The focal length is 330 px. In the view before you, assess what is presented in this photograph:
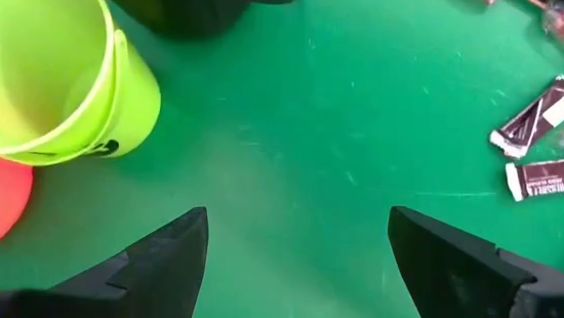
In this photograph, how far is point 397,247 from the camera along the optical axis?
0.103 metres

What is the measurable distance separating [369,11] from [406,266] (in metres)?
0.305

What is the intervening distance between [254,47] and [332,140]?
12.5cm

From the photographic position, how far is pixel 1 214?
0.952 feet

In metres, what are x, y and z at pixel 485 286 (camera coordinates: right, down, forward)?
(0.041, 0.025, 0.067)

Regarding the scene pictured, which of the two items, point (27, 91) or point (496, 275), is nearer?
point (496, 275)

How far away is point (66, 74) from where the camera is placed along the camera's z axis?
13.16 inches

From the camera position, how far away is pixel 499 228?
29.2 cm

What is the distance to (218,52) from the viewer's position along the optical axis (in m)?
0.345

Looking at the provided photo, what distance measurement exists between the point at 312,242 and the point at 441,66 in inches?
8.16

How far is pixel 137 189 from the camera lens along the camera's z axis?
32.7 centimetres

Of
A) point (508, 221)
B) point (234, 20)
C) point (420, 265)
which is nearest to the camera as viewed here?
point (420, 265)

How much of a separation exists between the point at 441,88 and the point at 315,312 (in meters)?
0.237

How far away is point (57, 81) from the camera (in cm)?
33.1

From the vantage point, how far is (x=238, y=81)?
33.8 cm

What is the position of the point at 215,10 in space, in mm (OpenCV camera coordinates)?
(-58, -129, 289)

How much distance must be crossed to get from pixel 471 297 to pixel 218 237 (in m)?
0.265

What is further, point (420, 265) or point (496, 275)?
point (420, 265)

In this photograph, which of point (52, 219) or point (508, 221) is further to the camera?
point (52, 219)

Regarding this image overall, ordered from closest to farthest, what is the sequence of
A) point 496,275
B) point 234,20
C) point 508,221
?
point 496,275 < point 508,221 < point 234,20

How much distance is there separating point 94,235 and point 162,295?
0.991 ft

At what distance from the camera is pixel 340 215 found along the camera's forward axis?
1.005ft

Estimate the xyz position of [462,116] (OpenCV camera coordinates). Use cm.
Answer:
(16.7, -3.9, 31.3)
